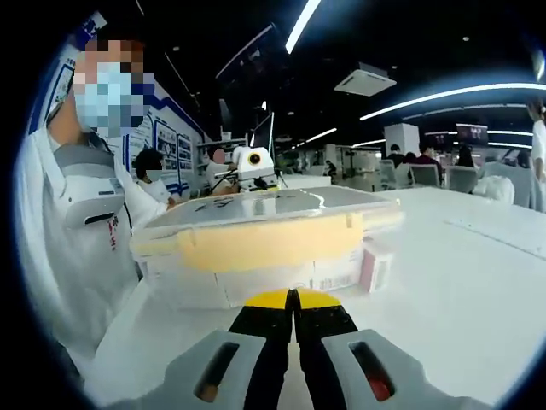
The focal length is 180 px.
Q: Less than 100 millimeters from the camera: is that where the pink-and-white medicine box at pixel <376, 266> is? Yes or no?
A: No.
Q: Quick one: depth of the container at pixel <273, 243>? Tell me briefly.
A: 118 millimeters.
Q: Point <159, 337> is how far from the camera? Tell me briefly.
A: 96 millimeters or so.
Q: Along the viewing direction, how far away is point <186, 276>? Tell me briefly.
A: Approximately 124 millimeters.
